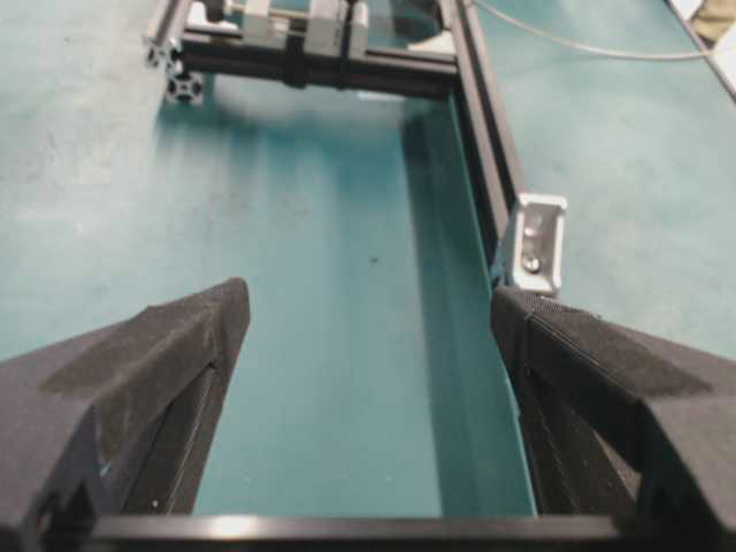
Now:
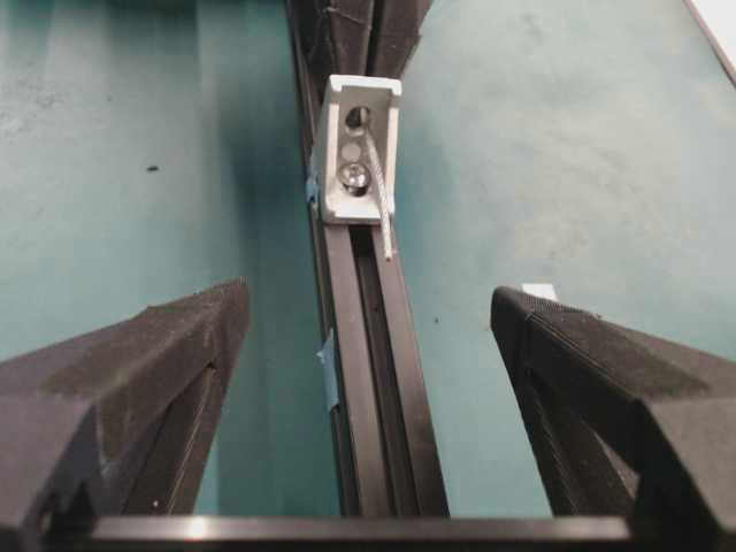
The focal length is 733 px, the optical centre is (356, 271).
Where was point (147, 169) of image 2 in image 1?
[370, 261]
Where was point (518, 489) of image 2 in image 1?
hidden
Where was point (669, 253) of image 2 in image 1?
out of view
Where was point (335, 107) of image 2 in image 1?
[521, 216]
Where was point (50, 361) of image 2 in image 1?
on the gripper
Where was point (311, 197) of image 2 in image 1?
[496, 277]
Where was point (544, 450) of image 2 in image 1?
on the gripper
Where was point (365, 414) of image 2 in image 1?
hidden
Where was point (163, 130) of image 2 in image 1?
[379, 235]
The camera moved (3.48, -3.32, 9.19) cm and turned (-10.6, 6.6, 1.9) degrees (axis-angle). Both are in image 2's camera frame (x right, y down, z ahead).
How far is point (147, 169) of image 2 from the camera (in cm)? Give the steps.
In image 1: (370, 261)
Lens distortion: small
Without the rotation = (370, 261) rotated by (10.6, -6.6, -1.9) degrees = (282, 124)
Disparity in x = 282 - 147 = 135 px
Pixels from centre = 282 - 356 = -74 px
Depth = (focal length * move right - pixels from centre * move ahead) / disparity = (733 * 3.48 - (-74) * 9.19) / 135 = (2550.84 - (-680.06)) / 135 = 3230.9 / 135 = 23.9 cm
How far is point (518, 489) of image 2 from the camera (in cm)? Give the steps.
In image 1: hidden, so can't triangulate
Depth: about 20.0 cm
